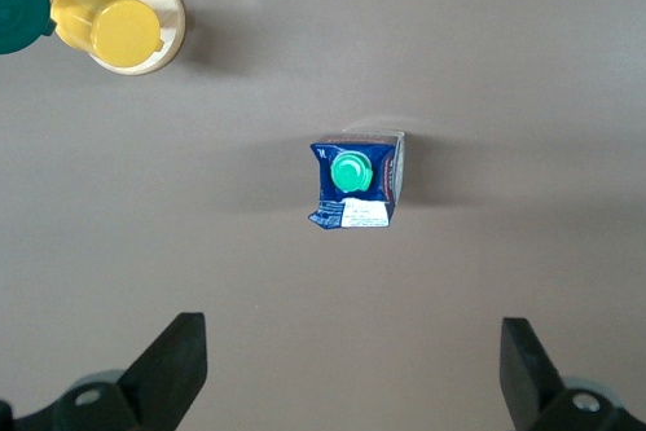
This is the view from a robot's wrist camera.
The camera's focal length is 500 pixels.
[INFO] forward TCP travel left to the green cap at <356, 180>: 248 mm.
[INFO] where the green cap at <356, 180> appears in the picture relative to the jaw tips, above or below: Above.
